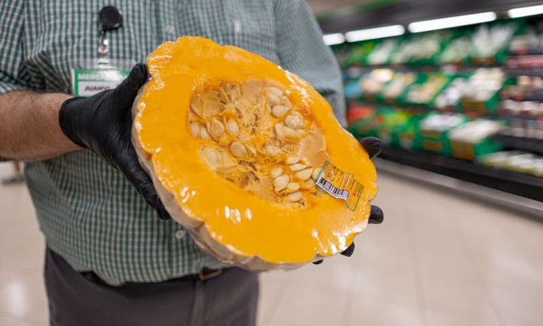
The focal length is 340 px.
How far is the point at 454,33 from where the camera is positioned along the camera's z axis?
419 centimetres

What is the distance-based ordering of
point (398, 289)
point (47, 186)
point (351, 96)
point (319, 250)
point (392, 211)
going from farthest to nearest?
point (351, 96), point (392, 211), point (398, 289), point (47, 186), point (319, 250)

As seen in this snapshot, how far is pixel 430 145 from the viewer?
14.0 ft

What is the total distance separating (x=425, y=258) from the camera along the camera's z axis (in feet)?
8.33

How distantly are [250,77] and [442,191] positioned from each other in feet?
12.7

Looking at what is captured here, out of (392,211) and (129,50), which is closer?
(129,50)

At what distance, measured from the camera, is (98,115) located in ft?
2.00

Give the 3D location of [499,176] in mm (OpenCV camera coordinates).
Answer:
(2286, 132, 3393)

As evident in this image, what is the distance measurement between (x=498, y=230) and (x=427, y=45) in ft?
10.1

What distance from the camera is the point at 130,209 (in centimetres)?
82

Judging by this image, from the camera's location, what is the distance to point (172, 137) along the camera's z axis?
0.55 meters

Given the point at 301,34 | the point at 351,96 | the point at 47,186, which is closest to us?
the point at 47,186

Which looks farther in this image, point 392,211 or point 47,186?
point 392,211

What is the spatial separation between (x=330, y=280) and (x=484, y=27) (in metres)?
3.47

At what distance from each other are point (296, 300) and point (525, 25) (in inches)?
139

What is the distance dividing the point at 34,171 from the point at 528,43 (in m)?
4.15

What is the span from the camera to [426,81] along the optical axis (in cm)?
455

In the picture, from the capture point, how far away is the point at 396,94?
4.84 m

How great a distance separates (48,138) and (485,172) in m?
3.97

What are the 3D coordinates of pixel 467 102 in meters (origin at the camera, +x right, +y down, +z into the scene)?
(2.25, -0.69, 3.88)

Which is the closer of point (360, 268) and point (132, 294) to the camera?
point (132, 294)

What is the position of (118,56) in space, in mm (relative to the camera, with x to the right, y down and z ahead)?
(-367, -254, 812)

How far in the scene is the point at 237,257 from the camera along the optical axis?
50 centimetres
